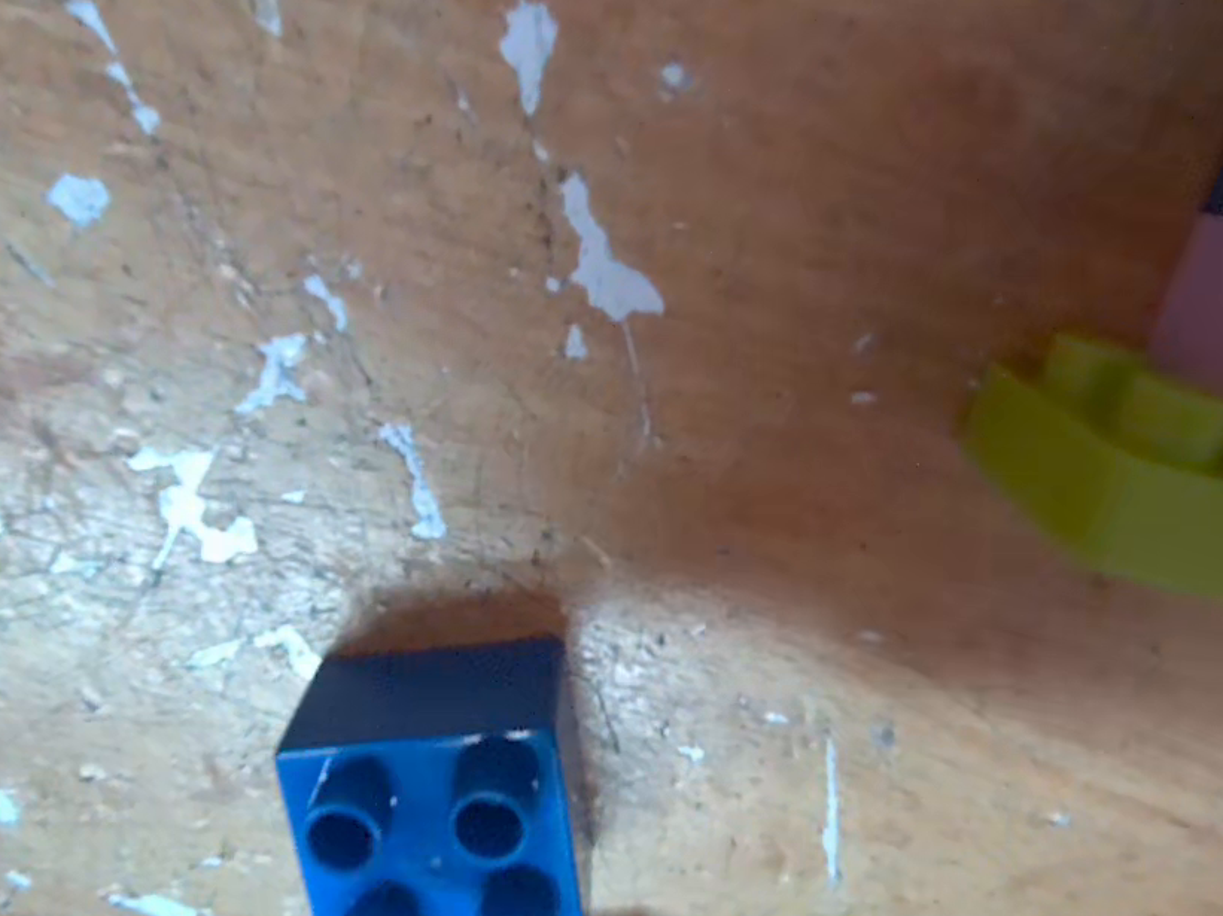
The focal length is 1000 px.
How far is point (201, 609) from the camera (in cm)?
12.7
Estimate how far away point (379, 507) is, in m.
0.121
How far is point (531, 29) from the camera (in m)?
0.103
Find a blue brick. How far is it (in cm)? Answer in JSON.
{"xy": [425, 748], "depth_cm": 11.0}
